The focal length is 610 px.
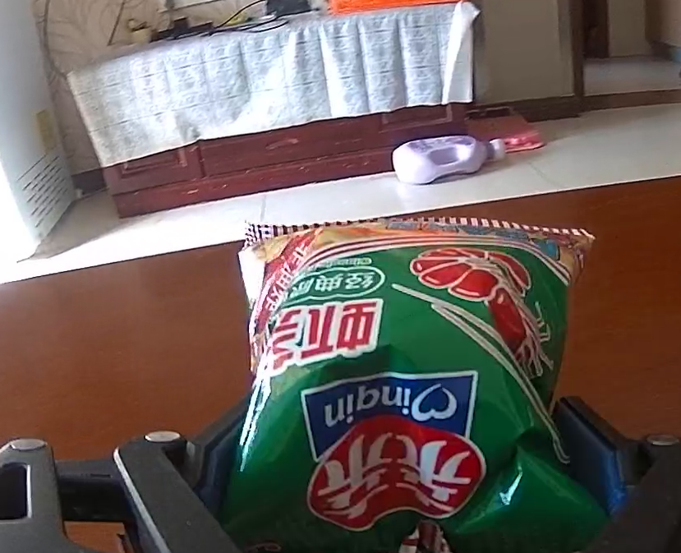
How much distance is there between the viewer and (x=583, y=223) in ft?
1.295

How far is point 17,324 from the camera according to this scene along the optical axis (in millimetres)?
403

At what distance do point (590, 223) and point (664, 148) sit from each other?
1.719 m

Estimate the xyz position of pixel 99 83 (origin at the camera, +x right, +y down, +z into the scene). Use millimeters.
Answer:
(-741, -573, 1704)

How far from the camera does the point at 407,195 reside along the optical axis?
1721 millimetres

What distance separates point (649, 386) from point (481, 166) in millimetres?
1623

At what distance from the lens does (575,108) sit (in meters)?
2.189

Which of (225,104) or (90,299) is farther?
(225,104)

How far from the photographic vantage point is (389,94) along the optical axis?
1.778 m

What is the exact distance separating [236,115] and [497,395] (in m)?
1.803

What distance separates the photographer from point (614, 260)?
0.349m

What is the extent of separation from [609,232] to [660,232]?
3.5 cm

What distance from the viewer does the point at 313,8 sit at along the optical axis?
2.032 metres

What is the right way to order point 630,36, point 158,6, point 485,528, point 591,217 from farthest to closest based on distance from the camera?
1. point 630,36
2. point 158,6
3. point 591,217
4. point 485,528

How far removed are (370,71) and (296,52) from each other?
22.4 cm

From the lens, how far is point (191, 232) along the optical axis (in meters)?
1.730

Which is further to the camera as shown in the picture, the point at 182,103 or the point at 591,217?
the point at 182,103

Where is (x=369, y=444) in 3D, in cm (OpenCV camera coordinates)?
(0.4, 2.8, 10.0)

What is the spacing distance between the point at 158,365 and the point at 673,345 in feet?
0.897

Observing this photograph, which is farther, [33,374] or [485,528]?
[33,374]

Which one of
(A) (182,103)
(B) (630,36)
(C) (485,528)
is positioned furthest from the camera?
(B) (630,36)

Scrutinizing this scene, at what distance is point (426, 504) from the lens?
0.101 m

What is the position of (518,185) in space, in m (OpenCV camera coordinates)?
(0.500, -0.258, 1.675)
